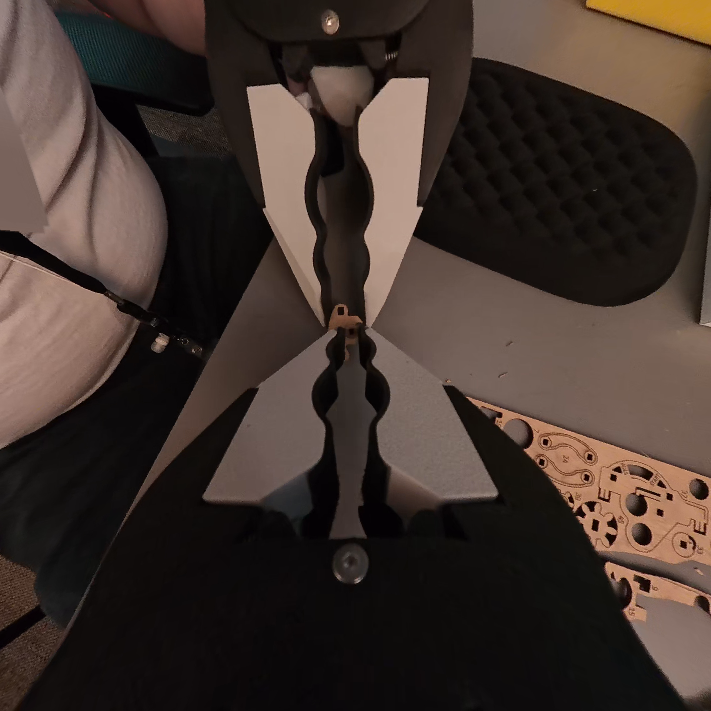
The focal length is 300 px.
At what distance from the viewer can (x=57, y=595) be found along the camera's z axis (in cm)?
24.2

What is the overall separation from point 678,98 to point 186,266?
420 mm

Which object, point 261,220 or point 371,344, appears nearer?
point 371,344

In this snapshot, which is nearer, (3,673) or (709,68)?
(709,68)

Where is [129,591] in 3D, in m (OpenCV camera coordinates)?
(-0.038, 0.040, 0.050)

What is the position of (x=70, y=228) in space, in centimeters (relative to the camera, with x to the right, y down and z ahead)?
(-19.7, -8.8, 20.6)

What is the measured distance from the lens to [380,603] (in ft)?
0.150

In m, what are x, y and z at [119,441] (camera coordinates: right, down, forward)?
(-0.214, 0.078, 0.271)

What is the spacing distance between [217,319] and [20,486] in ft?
0.712

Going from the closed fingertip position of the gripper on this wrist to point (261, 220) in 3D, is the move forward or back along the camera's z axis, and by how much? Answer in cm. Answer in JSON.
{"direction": "forward", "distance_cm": 16.2}

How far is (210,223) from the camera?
313 millimetres

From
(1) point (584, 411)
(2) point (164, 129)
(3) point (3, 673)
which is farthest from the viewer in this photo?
(2) point (164, 129)

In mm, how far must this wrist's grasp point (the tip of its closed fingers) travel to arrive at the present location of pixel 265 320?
51

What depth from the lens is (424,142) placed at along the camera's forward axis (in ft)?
0.364

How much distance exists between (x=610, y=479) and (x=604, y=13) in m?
0.322

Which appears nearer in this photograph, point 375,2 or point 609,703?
point 609,703

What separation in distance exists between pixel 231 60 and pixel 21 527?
0.372 m

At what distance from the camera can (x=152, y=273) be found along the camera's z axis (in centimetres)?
27.1

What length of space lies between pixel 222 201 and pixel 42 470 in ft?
0.980

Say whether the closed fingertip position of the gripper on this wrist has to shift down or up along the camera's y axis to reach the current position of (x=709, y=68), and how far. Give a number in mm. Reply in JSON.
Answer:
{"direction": "up", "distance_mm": 188}

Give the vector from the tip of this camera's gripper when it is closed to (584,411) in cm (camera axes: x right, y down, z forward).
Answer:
(12.6, 4.4, 0.9)

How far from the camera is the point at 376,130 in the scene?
0.111 meters

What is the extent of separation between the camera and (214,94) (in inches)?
4.37

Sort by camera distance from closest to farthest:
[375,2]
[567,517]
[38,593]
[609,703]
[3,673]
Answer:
[609,703] < [567,517] < [375,2] < [38,593] < [3,673]

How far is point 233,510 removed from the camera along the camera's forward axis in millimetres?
62

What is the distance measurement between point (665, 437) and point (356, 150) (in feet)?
0.696

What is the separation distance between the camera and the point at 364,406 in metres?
0.160
